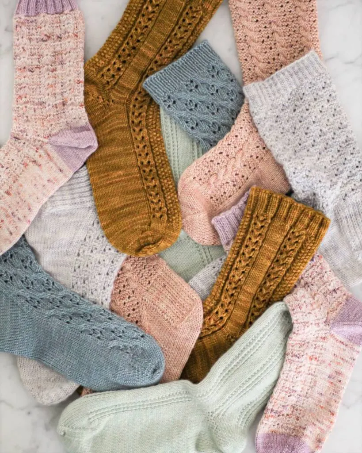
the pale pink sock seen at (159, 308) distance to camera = 795 mm
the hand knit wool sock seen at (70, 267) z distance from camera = 801 mm
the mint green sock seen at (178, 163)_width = 85 mm
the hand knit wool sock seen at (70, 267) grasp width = 87 mm
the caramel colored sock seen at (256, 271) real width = 74 mm
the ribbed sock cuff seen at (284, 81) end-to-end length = 87 mm
